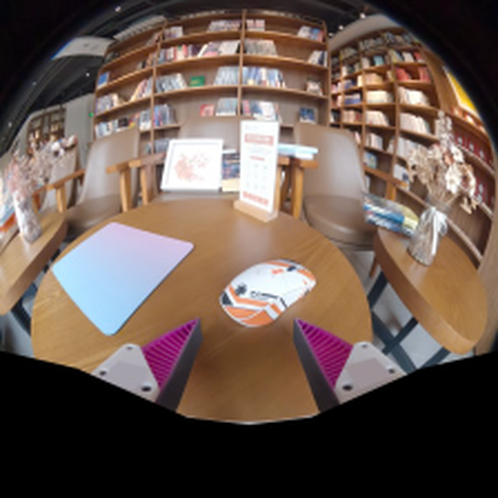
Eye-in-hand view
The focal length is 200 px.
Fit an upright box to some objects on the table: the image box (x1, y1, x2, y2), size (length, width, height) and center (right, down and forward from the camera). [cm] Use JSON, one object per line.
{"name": "white orange computer mouse", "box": [220, 260, 316, 327], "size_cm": [11.2, 5.6, 3.6], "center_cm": [2.5, 5.0, 22.7]}

